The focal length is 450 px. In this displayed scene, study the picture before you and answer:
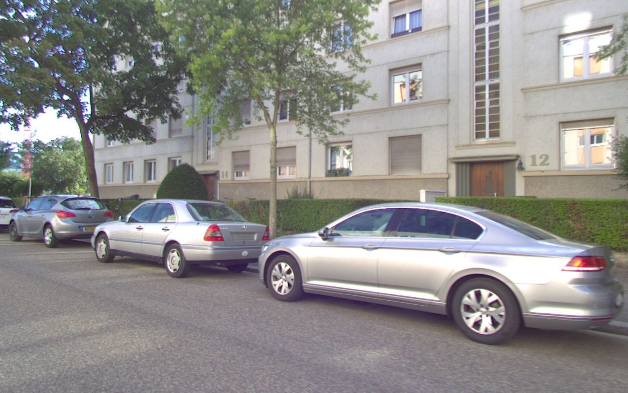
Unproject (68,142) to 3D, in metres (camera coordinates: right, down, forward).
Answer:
(-37.03, -7.94, 66.31)

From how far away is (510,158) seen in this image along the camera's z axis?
17.1m

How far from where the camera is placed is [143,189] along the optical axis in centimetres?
3293

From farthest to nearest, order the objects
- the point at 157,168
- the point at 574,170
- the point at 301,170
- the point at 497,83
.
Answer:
the point at 157,168 > the point at 301,170 > the point at 497,83 > the point at 574,170

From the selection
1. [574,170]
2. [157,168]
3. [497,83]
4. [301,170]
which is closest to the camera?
[574,170]

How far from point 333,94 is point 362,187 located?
7.41 meters

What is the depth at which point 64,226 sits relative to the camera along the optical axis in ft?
40.3

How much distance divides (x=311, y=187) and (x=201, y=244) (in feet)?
50.6

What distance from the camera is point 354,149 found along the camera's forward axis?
21345 mm

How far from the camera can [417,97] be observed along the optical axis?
1997cm

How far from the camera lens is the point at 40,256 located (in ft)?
38.0

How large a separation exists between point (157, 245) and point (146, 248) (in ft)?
1.30

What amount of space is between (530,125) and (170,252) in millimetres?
13942

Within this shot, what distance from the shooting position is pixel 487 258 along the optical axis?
182 inches

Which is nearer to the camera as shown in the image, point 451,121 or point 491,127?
point 451,121

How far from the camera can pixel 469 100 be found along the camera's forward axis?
18.2 meters

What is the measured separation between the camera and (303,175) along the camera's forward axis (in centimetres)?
2331

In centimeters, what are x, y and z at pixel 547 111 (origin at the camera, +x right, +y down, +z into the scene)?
(834, -296, 1620)

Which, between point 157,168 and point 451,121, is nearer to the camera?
point 451,121

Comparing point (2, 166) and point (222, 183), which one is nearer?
point (222, 183)

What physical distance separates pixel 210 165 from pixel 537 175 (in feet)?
63.9

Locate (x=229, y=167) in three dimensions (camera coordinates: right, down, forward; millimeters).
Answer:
(-5126, -1752, 27003)

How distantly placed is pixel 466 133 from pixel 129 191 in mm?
26052
